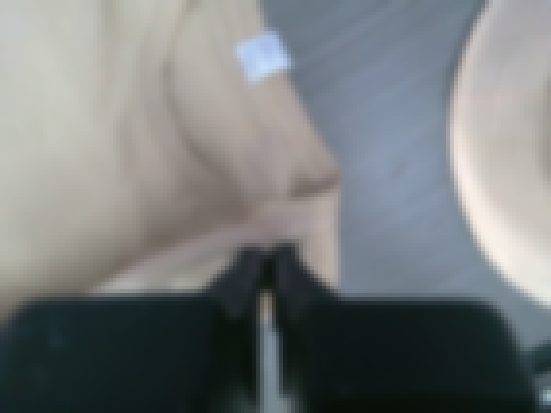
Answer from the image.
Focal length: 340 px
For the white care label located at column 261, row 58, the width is 1.3 inches.
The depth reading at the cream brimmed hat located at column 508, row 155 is 9.0 inches.
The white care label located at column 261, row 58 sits 9.3 inches from the camera.
